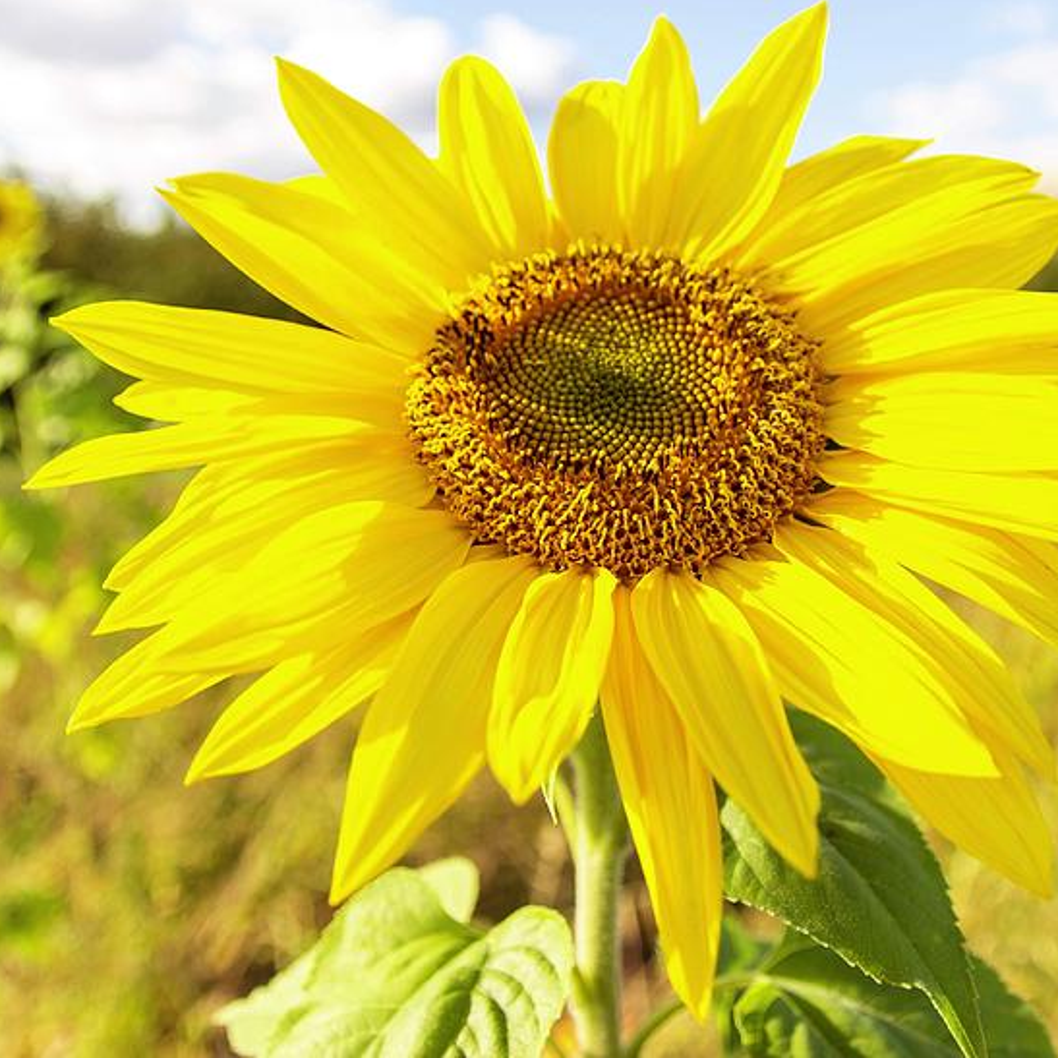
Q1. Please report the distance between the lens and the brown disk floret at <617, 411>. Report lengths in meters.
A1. 0.264 m.

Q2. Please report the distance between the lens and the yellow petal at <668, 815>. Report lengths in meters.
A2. 0.205 m.

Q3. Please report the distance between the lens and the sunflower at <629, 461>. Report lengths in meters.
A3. 0.252 m.

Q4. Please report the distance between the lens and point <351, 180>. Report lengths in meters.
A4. 0.240 m.

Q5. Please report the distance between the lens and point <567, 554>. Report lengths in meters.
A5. 0.237 m.

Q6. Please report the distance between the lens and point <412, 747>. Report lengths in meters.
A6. 0.200 m.

